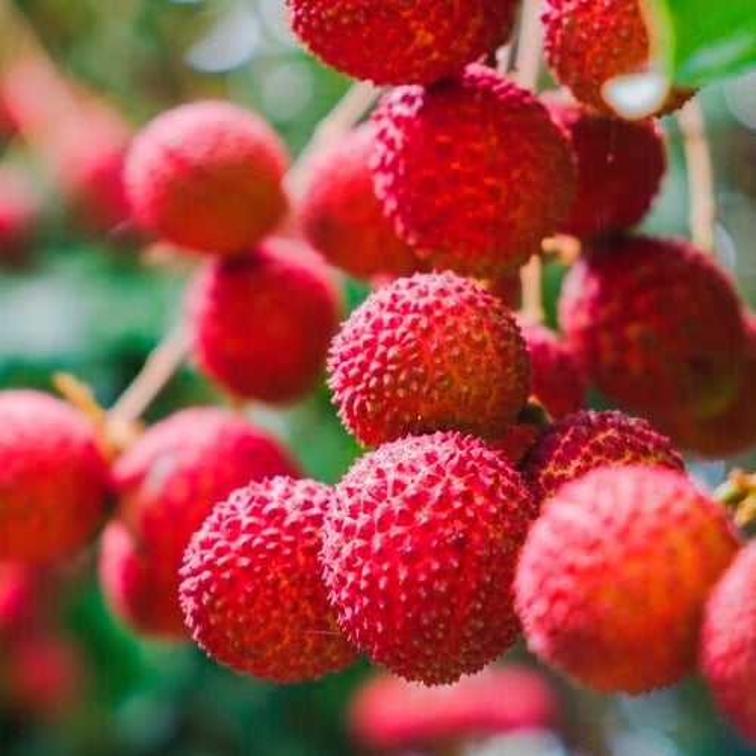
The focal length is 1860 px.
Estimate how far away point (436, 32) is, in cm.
30.7
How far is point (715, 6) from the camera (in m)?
0.25
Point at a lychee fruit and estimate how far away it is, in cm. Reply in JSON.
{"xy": [428, 554], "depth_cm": 26.7}
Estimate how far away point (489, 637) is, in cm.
27.0
